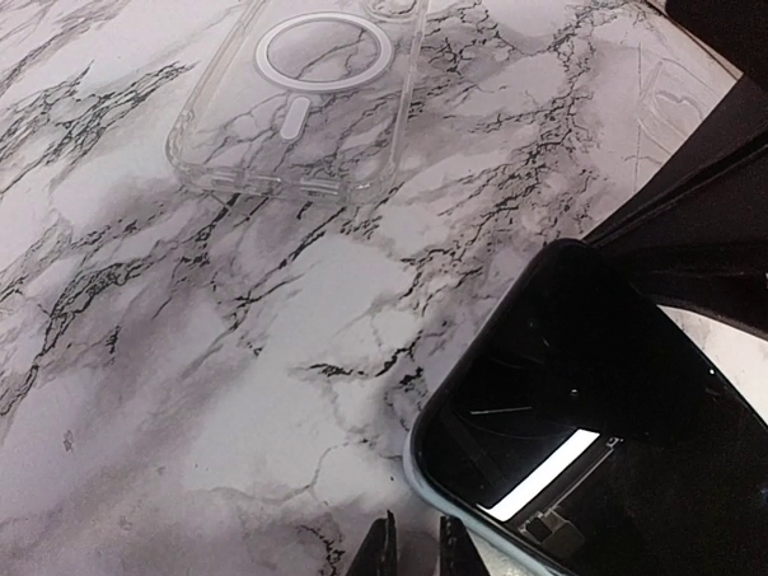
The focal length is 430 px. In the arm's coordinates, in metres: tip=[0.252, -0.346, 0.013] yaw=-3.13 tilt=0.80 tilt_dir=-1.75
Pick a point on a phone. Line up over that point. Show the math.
Phone: at (586, 441)
Spot straight below the gripper: (414, 533)
Gap right in the picture: about 0.037 m
Gap up in the picture: about 0.021 m
Picture right, in the arm's axes = (cos(yaw), sin(yaw)) = (cos(-3.13), sin(-3.13)) = (-1.000, -0.012)
Picture up, in the arm's axes = (-sin(yaw), cos(yaw)) = (0.012, -1.000)
Move = gap right * picture right + gap up * picture up = 0.037 * (-1.000, -0.012) + 0.021 * (0.012, -1.000) = (-0.037, -0.021) m
New position = tip + move = (0.252, -0.346) + (-0.037, -0.021) = (0.215, -0.367) m
Length of the move = sqrt((-0.037)^2 + (-0.021)^2) = 0.043 m
Lined up before the move (within 0.02 m)? 0.043 >= 0.02, so no
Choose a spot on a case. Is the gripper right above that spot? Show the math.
Case: at (295, 113)
Spot straight below the gripper: (414, 533)
Gap right in the picture: about -0.042 m
Gap up in the picture: about 0.129 m
Picture right, in the arm's axes = (cos(yaw), sin(yaw)) = (cos(-3.13), sin(-3.13)) = (-1.000, -0.012)
Picture up, in the arm's axes = (-sin(yaw), cos(yaw)) = (0.012, -1.000)
Move = gap right * picture right + gap up * picture up = -0.042 * (-1.000, -0.012) + 0.129 * (0.012, -1.000) = (0.044, -0.128) m
New position = tip + move = (0.252, -0.346) + (0.044, -0.128) = (0.296, -0.474) m
Length of the move = sqrt(0.044^2 + (-0.128)^2) = 0.135 m
Lined up (within 0.02 m)? 0.135 >= 0.02, so no
